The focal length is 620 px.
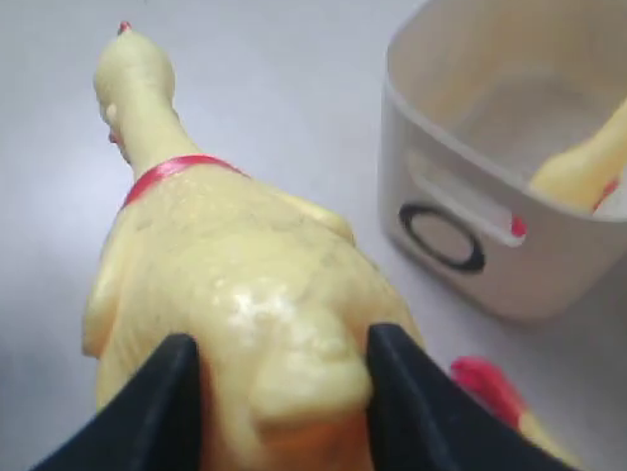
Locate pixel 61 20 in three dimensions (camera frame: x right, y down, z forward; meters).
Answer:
(-0.251, -0.214, 0.604)

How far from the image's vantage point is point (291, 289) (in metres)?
0.106

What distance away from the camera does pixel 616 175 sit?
16.21 inches

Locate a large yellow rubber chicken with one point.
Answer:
(217, 248)

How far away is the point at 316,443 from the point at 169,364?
0.027 m

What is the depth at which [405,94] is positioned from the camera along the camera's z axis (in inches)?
16.71

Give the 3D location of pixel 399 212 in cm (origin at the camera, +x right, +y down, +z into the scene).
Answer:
(5.9, -1.6, 43.1)

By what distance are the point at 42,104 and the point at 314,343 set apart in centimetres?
52.6

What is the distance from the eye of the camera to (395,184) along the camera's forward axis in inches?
16.17

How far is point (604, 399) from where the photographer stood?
41.9 centimetres

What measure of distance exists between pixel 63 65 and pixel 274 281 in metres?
0.544

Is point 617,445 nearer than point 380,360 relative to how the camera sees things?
No

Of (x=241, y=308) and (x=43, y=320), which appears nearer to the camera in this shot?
(x=241, y=308)

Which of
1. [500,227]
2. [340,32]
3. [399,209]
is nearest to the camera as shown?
[500,227]

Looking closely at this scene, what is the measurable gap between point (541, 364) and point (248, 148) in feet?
0.896

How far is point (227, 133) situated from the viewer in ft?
1.731

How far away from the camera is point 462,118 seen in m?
0.529

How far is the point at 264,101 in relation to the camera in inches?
21.49
